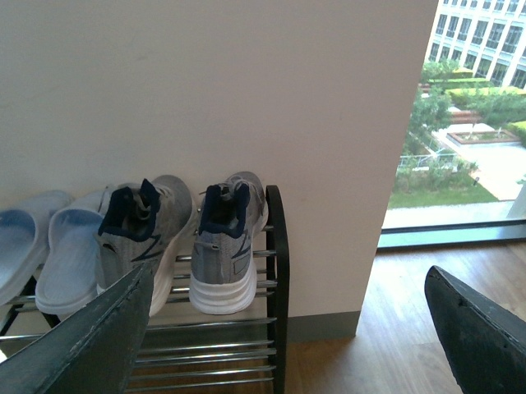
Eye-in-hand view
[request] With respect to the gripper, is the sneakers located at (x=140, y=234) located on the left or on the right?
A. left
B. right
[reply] A.
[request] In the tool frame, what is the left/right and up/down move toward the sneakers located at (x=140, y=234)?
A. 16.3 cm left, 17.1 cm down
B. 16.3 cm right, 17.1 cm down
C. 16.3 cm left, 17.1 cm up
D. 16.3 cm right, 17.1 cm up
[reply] A.
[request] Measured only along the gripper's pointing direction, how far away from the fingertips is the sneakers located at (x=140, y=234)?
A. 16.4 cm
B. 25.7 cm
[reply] B.
